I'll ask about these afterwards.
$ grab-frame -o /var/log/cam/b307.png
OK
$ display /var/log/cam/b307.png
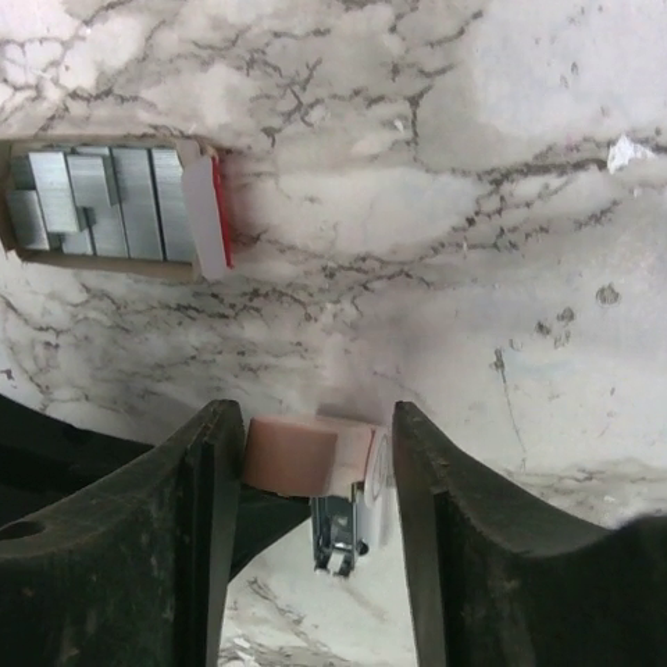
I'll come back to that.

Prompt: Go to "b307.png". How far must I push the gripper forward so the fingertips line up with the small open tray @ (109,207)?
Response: 0.070 m

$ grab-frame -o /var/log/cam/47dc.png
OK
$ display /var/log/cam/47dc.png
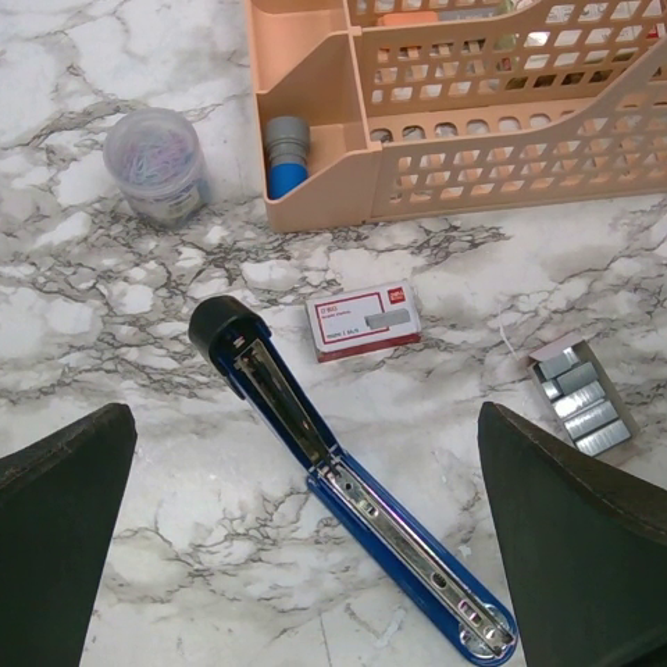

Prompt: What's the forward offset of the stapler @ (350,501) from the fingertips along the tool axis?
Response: 0.069 m

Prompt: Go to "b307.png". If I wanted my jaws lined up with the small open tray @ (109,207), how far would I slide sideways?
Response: Left 0.066 m

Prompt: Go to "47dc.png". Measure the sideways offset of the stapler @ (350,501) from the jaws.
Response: Right 0.018 m

